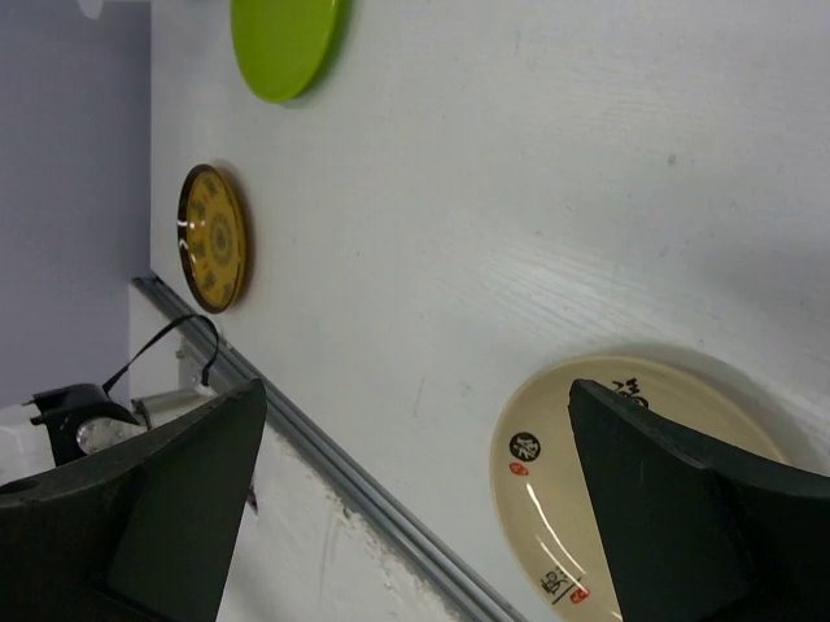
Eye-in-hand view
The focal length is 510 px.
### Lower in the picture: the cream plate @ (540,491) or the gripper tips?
The cream plate @ (540,491).

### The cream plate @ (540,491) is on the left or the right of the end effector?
Right.

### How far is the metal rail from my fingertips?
Around 24.5 centimetres.

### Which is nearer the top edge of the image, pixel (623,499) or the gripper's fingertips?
The gripper's fingertips.

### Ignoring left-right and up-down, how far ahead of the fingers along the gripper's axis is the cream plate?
Around 2.9 centimetres.

